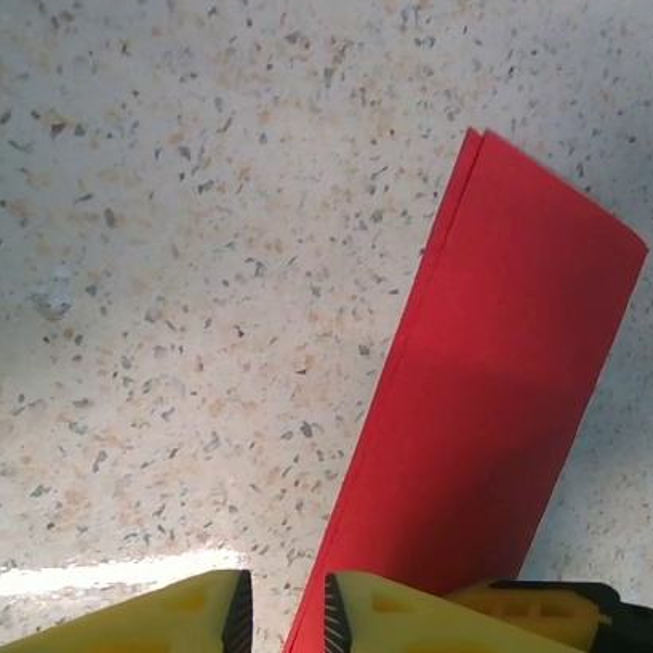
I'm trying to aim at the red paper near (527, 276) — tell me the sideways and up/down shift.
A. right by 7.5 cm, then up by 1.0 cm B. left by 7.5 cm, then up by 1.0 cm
A
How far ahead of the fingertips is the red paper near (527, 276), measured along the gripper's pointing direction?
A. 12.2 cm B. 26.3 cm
A
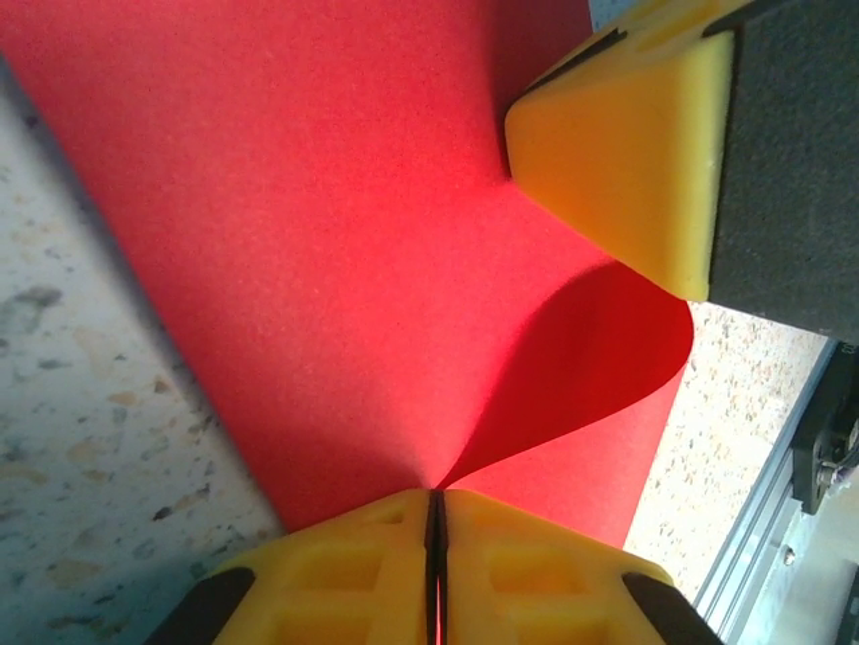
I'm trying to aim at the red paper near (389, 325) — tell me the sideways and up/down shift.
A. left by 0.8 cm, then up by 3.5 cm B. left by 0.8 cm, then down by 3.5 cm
A
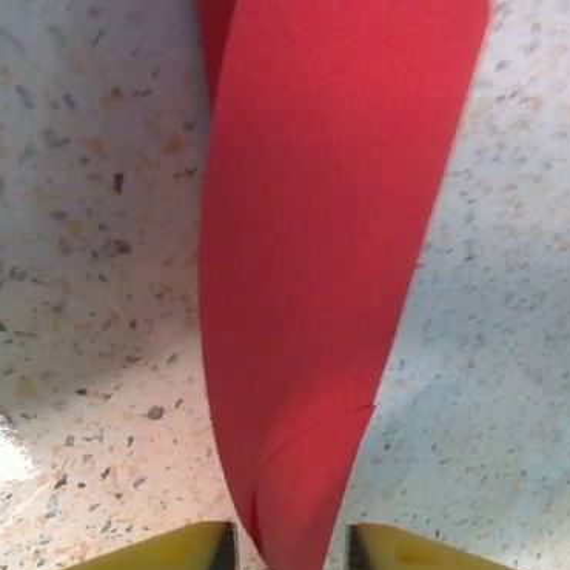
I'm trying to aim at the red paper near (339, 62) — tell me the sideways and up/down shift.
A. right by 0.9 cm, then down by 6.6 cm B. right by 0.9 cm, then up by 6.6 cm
B
